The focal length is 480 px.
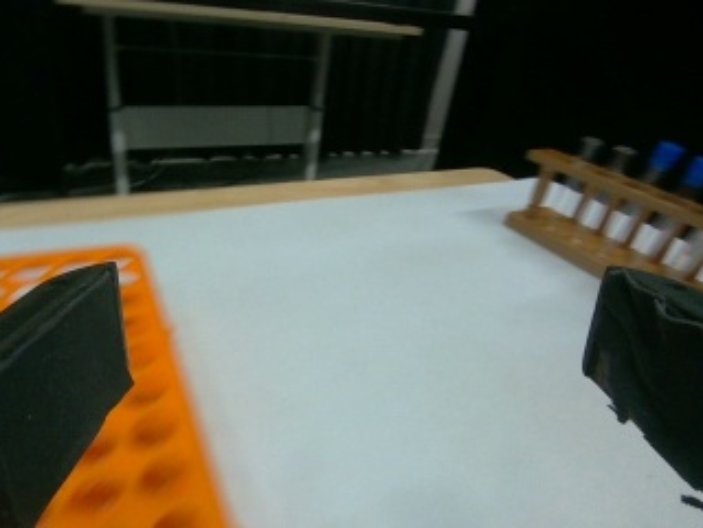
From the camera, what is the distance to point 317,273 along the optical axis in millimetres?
393

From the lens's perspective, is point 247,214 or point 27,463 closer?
point 27,463

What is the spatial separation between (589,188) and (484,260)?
154mm

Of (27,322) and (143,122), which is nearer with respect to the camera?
(27,322)

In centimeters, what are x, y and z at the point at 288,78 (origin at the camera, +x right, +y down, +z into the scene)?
(-27.5, -80.9, 205.5)

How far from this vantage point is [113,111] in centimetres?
149.3

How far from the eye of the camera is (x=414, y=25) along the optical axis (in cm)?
137.1

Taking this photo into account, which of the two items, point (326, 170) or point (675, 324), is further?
point (326, 170)

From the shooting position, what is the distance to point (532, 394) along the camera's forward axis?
31.0 centimetres

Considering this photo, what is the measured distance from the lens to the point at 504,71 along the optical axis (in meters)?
1.43

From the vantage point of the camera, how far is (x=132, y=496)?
155 mm

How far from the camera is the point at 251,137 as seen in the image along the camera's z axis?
1.85 metres

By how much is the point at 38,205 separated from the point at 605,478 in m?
0.52

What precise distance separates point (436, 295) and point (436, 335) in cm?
5.4

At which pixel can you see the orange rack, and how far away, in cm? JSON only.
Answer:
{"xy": [117, 438], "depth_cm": 17.3}

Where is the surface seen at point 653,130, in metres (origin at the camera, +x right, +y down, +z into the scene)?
(0.663, -0.294, 1.108)

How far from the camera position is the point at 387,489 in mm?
232

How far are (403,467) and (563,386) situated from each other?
0.457ft
